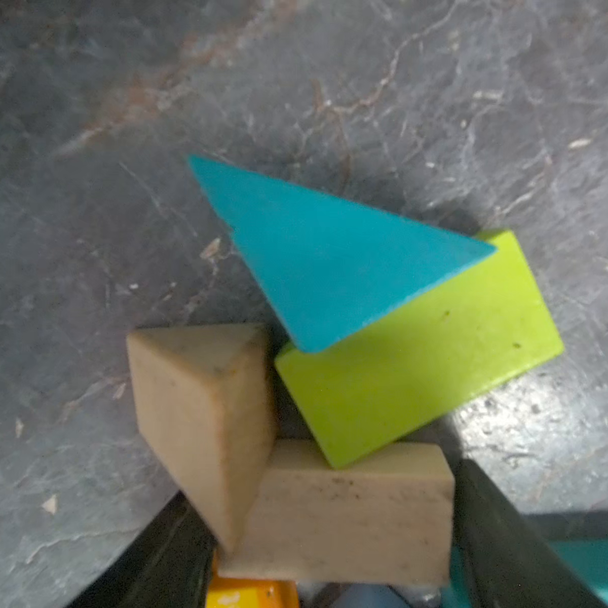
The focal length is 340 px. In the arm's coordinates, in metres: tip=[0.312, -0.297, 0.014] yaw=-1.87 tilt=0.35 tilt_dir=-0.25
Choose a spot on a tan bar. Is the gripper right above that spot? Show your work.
Tan bar: at (348, 521)
Spot straight below the gripper: (334, 486)
Gap right in the picture ≈ 0.003 m
Gap up in the picture ≈ 0.000 m
Picture right, in the arm's axes = (cos(yaw), sin(yaw)) = (cos(-1.87), sin(-1.87)) = (-0.295, -0.956)
Picture up, in the arm's axes = (-sin(yaw), cos(yaw)) = (0.956, -0.295)
Move = gap right × picture right + gap up × picture up = 0.003 × (-0.295, -0.956) + 0.000 × (0.956, -0.295) = (-0.001, -0.003) m
New position = tip + move = (0.312, -0.297) + (-0.001, -0.003) = (0.311, -0.300) m
Length of the move = √((-0.001)² + (-0.003)²) = 0.003 m
Lined up (within 0.02 m)? 0.003 < 0.02, so yes
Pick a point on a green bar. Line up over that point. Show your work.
Green bar: at (422, 363)
Spot straight below the gripper: (334, 486)
Gap right in the picture ≈ 0.020 m
Gap up in the picture ≈ 0.039 m
Picture right, in the arm's axes = (cos(yaw), sin(yaw)) = (cos(-1.87), sin(-1.87)) = (-0.295, -0.956)
Picture up, in the arm's axes = (-sin(yaw), cos(yaw)) = (0.956, -0.295)
Move = gap right × picture right + gap up × picture up = 0.020 × (-0.295, -0.956) + 0.039 × (0.956, -0.295) = (0.031, -0.031) m
New position = tip + move = (0.312, -0.297) + (0.031, -0.031) = (0.343, -0.328) m
Length of the move = √(0.031² + (-0.031)²) = 0.044 m
Lined up to begin with (within 0.02 m)? 0.044 ≥ 0.02, so no
